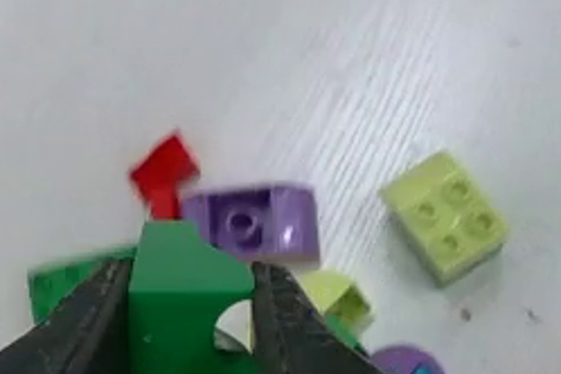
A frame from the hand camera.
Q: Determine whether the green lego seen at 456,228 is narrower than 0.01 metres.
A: No
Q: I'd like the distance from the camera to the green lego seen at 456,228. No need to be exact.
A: 35 centimetres or so.
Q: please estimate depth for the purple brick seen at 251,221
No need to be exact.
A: It's roughly 39 centimetres from the lens.
